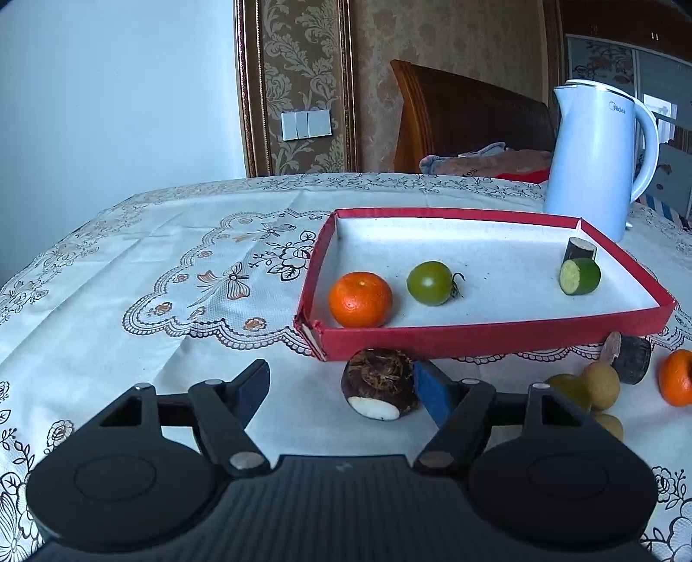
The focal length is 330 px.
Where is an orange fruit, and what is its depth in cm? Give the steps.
Pixel: (361, 297)
Endpoints: (328, 299), (392, 299)
Apparent size = 392 - 328 = 64 px
Physical size ~ 4.3 cm
Distance from the camera = focal length * physical size / apparent size = 330 * 4.3 / 64 = 22.2 cm
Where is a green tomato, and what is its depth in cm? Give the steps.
Pixel: (428, 282)
Endpoints: (406, 283), (453, 283)
Apparent size = 453 - 406 = 47 px
Physical size ~ 3.6 cm
Distance from the camera = focal length * physical size / apparent size = 330 * 3.6 / 47 = 25.3 cm
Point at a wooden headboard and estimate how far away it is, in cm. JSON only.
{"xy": [453, 114], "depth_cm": 124.2}
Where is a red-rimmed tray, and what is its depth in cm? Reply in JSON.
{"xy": [513, 307], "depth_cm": 24.2}
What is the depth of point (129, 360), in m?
0.204
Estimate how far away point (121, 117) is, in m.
0.697
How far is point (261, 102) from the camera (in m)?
0.826
